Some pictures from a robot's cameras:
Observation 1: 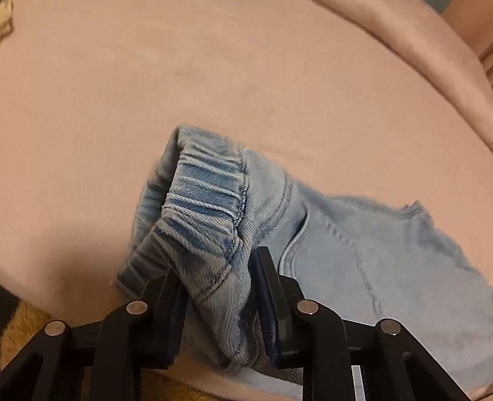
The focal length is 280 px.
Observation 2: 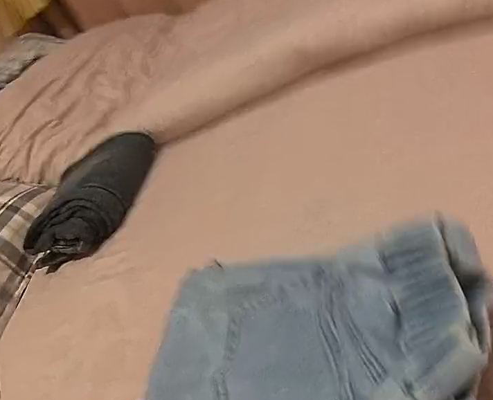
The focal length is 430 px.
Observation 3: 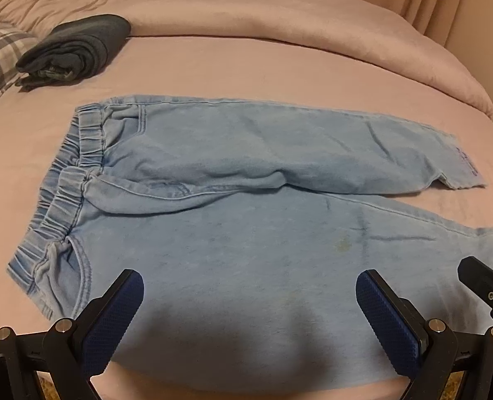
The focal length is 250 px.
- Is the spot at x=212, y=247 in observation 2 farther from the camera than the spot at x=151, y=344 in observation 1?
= Yes.
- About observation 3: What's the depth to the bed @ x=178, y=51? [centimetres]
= 45.0
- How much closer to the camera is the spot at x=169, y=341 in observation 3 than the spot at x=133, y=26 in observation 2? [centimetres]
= 110.5
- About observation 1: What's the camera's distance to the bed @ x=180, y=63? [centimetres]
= 25.2
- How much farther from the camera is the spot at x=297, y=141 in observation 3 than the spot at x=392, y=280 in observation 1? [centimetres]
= 8.2
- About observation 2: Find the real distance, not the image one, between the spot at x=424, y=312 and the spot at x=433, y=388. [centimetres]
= 3.2
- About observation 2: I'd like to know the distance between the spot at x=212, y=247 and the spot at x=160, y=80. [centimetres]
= 59.6
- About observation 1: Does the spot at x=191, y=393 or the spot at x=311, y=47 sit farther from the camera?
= spot at x=311, y=47
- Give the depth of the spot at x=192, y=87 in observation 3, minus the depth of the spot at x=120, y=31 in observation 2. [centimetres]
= -88.2
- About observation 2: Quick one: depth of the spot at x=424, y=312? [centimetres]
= 15.4
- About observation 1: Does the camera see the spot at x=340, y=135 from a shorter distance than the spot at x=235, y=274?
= No.
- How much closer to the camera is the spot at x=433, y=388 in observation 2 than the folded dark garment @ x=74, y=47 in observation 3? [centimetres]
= 18.9
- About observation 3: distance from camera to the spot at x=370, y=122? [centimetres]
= 36.1
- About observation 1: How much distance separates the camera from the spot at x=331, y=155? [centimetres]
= 27.7
